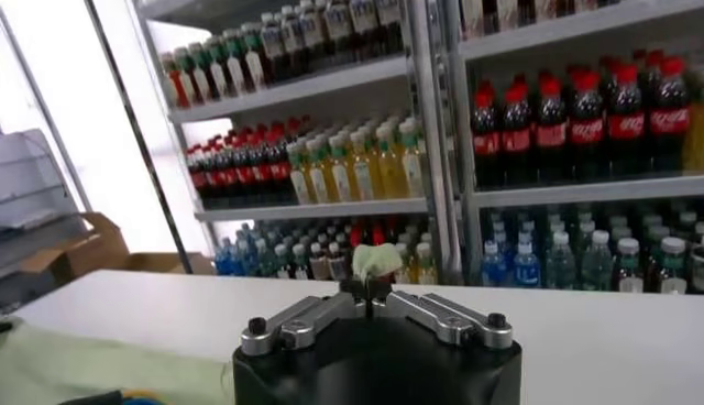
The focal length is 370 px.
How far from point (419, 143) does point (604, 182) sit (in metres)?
0.419

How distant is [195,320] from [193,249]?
2.125 metres

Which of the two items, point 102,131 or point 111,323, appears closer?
point 111,323

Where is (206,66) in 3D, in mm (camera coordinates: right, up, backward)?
(-485, 453, -1173)

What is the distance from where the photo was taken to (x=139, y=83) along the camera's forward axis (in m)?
2.116

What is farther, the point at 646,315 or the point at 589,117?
the point at 589,117

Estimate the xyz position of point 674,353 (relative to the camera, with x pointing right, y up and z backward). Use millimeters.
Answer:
(262, -120, -298)

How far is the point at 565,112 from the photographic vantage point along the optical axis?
2.676 feet

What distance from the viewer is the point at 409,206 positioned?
3.233 ft

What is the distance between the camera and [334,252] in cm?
115.5

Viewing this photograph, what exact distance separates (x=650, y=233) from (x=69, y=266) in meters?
2.937

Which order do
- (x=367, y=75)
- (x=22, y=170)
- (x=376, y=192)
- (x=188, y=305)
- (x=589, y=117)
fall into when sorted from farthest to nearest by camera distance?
(x=22, y=170) → (x=376, y=192) → (x=367, y=75) → (x=589, y=117) → (x=188, y=305)

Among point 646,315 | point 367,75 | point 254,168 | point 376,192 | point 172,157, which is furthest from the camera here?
point 172,157

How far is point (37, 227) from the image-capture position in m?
2.656

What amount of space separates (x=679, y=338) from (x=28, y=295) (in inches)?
129.18

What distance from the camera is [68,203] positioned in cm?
284.6

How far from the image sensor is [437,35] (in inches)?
30.47

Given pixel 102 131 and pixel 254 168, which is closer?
pixel 254 168

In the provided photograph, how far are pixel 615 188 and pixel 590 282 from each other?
9.77 inches

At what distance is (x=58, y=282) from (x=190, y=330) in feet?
8.417

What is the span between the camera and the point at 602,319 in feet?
1.141

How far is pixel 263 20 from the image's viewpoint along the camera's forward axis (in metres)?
1.036

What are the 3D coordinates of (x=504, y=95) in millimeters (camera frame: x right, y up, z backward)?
(409, 308, -1002)
